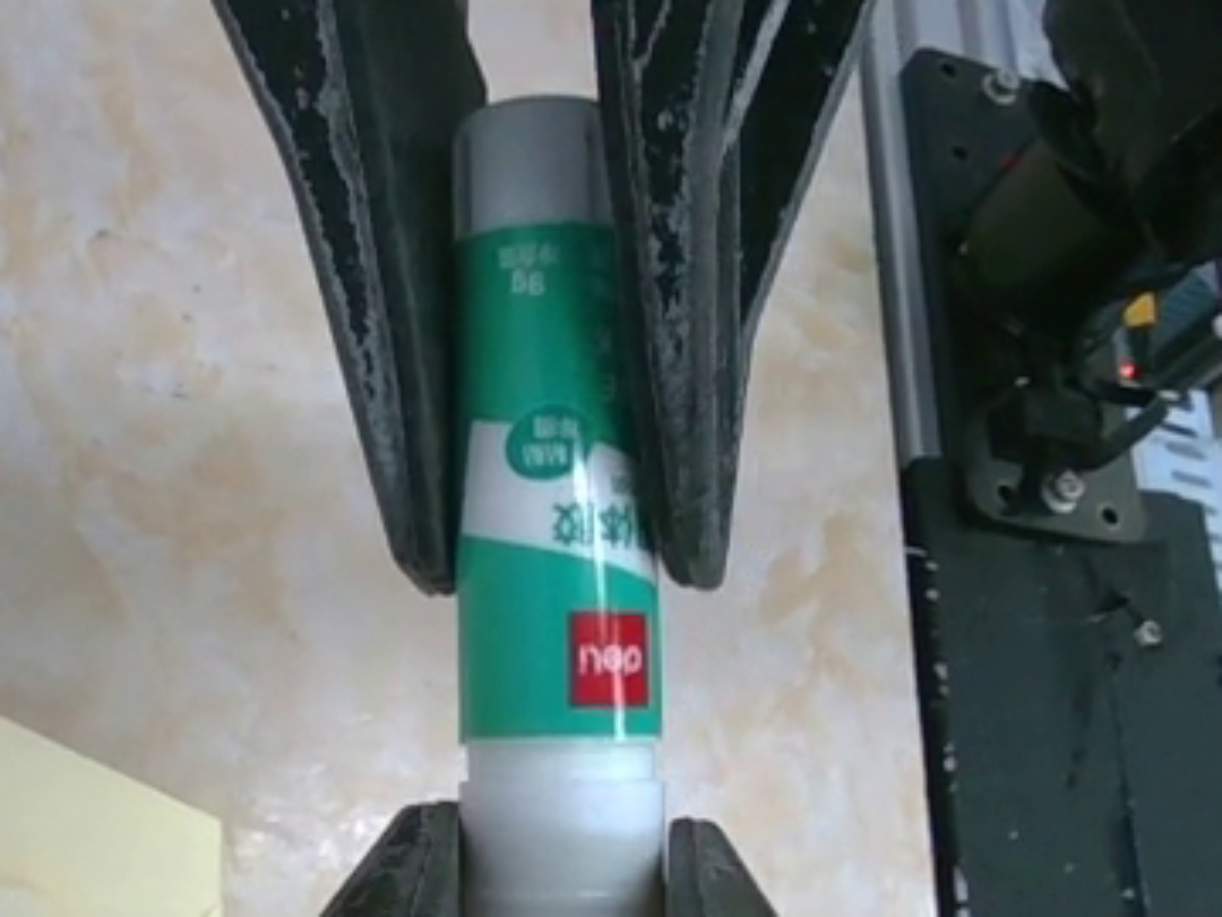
camera to the green label near (561, 677) distance pls
(Unit: centimeters) Spell it out.
thirteen centimetres
How long is the green label near (561, 677) at its longest point? (Unit: centimeters) Spell it out.
five centimetres
Next, the distance between the green label near (561, 677) and the glue stick near (561, 803). (Unit: centimeters) Spell it out.
one centimetre
Measured side to side, is the green label near (561, 677) larger than 4 centimetres? Yes or no?
no
